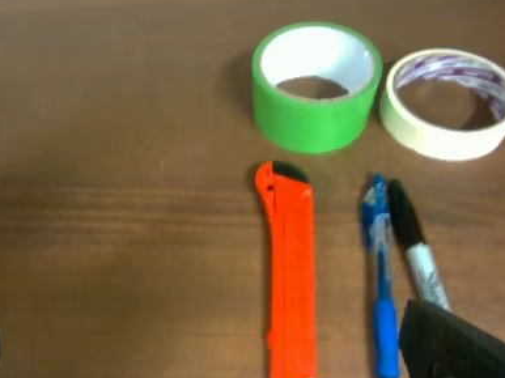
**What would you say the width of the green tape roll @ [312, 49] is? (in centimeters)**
8.3 centimetres

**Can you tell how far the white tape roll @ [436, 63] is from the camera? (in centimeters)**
33.4 centimetres

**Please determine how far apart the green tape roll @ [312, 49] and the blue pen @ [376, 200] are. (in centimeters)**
13.4 centimetres

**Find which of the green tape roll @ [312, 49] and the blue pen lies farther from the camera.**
the green tape roll

